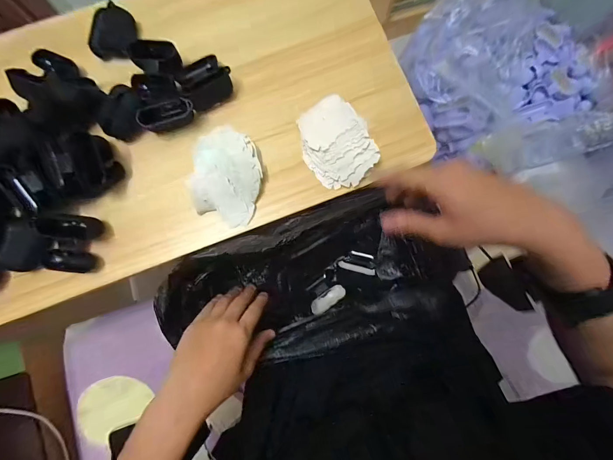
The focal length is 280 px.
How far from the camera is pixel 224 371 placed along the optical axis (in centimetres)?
26.5

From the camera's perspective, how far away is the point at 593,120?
1.727 ft

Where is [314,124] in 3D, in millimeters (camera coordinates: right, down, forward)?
(10, -135, 358)

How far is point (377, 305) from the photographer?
369mm

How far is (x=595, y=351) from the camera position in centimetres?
26.8

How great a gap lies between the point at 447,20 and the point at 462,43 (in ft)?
0.20

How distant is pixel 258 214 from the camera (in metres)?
0.40

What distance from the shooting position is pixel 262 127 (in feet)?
1.33

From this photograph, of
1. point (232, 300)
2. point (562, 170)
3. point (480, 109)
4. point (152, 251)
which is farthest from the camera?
point (562, 170)

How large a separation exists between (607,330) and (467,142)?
46.7 centimetres

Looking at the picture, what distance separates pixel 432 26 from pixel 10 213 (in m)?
0.79

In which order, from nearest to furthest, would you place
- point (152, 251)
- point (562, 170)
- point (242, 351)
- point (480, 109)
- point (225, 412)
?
point (242, 351)
point (152, 251)
point (225, 412)
point (480, 109)
point (562, 170)

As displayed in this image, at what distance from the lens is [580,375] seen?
28.6cm

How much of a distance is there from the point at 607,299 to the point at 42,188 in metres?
0.57

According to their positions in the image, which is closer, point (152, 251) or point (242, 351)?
point (242, 351)

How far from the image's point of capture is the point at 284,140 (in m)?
0.41

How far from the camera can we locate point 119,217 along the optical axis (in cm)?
36.4

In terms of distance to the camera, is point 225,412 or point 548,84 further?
point 548,84

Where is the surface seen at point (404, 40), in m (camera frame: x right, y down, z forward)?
(0.226, -0.436, 0.643)

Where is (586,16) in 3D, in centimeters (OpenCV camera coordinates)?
(117.0, -88.9, 116.5)

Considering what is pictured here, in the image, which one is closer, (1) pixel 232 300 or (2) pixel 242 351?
(2) pixel 242 351

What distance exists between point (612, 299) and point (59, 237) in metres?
0.56

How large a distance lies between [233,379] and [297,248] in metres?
0.20
